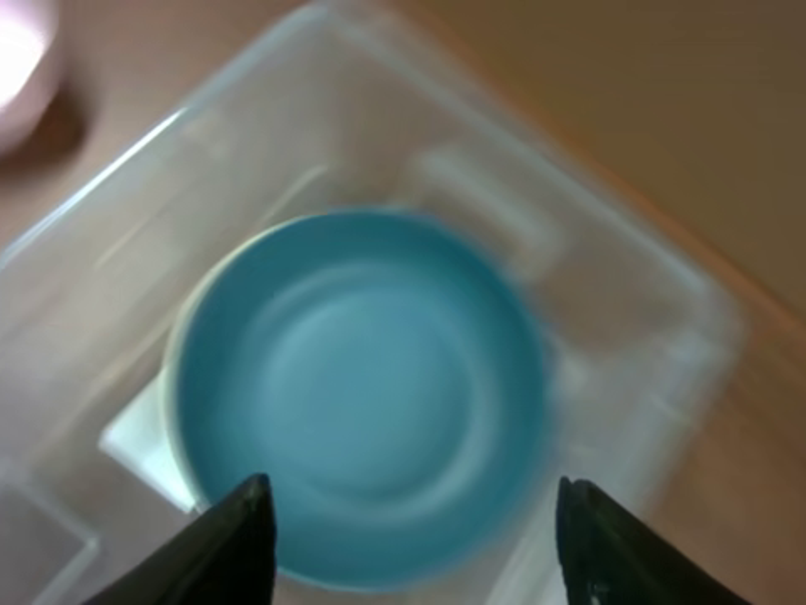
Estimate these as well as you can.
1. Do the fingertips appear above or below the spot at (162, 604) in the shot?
In the shot, the fingertips are above the spot at (162, 604).
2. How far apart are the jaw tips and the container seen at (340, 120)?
Around 36.5 centimeters, I'd say.
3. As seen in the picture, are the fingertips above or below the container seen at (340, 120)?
In the picture, the fingertips are below the container seen at (340, 120).
